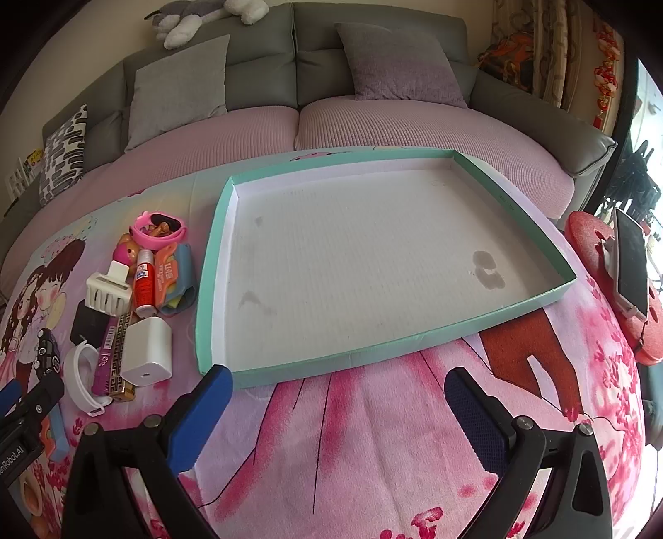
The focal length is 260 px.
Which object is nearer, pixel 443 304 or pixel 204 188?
pixel 443 304

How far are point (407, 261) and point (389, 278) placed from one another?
2.5 centimetres

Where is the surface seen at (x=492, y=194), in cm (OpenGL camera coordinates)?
(17.7, 11.2, -23.5)

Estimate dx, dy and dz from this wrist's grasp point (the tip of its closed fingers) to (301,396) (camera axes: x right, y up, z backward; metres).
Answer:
(-0.022, -0.027, -0.017)

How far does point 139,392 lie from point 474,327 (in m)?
0.247

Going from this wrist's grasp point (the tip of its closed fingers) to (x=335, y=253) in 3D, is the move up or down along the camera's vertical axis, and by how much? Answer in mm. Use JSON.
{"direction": "up", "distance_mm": 69}

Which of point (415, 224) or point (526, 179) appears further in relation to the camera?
point (526, 179)

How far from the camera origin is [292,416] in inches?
5.45

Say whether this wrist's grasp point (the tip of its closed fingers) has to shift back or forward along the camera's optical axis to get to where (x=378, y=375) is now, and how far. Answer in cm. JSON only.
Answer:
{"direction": "forward", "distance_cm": 2.2}

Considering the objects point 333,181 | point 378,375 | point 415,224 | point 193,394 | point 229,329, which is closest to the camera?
point 193,394

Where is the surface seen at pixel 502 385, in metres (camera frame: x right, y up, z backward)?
(0.111, -0.062, -0.137)

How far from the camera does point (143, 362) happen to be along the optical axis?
0.436 ft

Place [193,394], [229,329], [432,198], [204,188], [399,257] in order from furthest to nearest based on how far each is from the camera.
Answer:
[204,188], [432,198], [399,257], [229,329], [193,394]

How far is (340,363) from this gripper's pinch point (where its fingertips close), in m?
0.013

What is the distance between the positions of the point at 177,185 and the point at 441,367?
0.419 m

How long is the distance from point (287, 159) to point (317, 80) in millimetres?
649

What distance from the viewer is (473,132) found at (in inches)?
17.88

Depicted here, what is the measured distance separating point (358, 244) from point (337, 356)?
11.2cm

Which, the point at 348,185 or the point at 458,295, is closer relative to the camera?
the point at 458,295

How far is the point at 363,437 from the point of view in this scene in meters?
0.129

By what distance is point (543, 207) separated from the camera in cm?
50.8

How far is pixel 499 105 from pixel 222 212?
3.422ft

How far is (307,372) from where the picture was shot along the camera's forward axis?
14.3cm

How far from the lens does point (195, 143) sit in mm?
455

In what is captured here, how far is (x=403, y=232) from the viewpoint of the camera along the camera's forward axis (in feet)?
0.726

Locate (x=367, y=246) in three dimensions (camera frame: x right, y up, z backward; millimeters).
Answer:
(27, 39, -213)

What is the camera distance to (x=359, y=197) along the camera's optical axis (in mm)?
256
